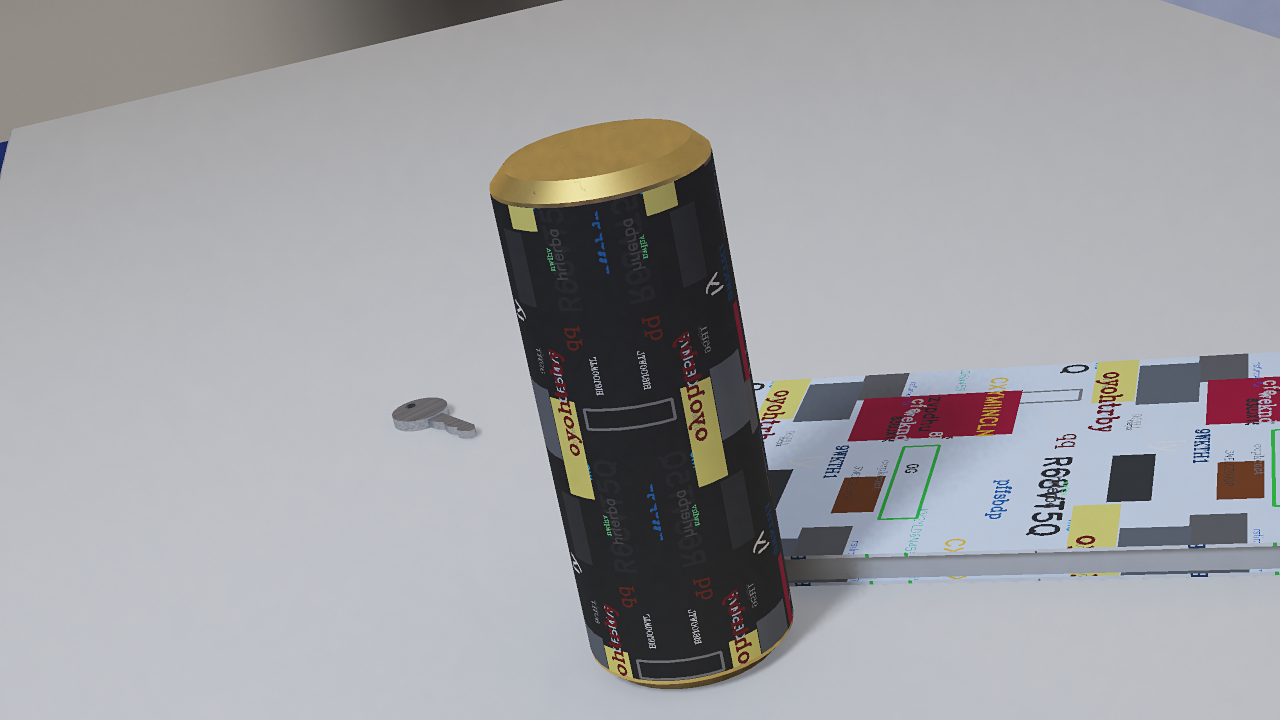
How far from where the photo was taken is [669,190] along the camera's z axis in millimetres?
446

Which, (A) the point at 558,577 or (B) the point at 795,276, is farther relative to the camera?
(B) the point at 795,276

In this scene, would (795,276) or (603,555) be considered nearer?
(603,555)

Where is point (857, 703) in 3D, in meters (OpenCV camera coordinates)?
(0.052, 0.082, 0.472)

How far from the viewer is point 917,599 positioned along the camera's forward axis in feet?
1.68

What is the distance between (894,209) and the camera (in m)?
0.80

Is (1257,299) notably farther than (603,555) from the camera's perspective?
Yes

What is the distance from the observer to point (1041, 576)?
50.9cm

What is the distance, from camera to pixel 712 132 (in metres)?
0.96

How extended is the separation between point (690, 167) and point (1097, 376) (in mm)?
199

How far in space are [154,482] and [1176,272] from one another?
1.178ft

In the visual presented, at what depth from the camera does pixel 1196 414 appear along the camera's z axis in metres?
0.56

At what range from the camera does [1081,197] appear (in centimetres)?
77.4

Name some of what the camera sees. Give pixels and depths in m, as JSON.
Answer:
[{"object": "key", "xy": [430, 417], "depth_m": 0.678}]

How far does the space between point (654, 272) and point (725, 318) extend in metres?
0.03

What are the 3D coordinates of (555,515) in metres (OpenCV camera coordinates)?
(-0.025, 0.047, 0.598)

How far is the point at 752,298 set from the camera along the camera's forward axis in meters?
0.74

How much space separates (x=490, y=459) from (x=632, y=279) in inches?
8.21
